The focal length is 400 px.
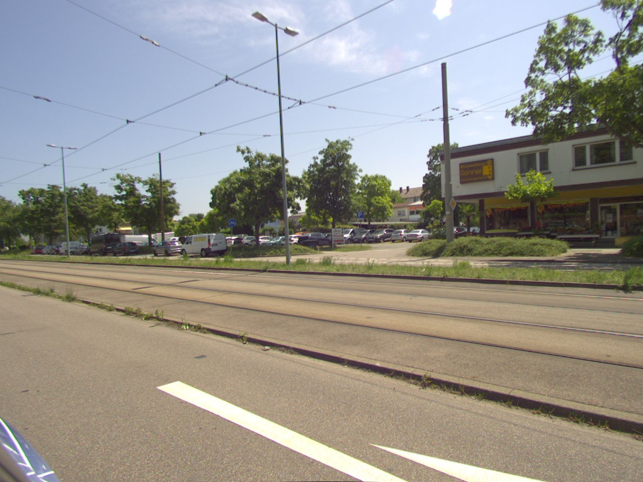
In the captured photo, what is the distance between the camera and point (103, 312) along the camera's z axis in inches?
372

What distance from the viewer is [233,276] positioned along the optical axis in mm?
16237

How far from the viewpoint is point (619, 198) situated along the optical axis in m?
24.4

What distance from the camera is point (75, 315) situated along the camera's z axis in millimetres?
9212

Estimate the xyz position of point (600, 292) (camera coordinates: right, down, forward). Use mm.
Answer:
(5890, 1049, 8315)

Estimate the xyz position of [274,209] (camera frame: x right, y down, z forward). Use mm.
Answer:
(-4380, -2880, 37836)

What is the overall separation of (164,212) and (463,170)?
109 feet

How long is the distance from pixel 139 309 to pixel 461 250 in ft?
53.9

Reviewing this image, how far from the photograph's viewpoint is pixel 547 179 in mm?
24761

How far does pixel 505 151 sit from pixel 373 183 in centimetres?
2927

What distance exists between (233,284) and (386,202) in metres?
43.3

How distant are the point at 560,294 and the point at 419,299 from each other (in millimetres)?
2958

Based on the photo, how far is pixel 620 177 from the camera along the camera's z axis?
22.3 metres

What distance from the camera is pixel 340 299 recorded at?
369 inches

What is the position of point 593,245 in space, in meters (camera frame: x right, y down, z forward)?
(14.76, 0.23, 21.37)

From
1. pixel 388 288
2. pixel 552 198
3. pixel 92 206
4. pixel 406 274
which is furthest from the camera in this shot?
pixel 92 206

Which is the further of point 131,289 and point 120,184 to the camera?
point 120,184

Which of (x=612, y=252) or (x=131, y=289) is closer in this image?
(x=131, y=289)

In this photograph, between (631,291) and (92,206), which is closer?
(631,291)

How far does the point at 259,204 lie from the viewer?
113 ft

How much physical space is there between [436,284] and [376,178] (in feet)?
153

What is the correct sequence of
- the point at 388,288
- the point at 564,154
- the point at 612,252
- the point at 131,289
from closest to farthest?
the point at 388,288, the point at 131,289, the point at 612,252, the point at 564,154

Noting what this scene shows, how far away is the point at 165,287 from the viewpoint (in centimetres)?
1345
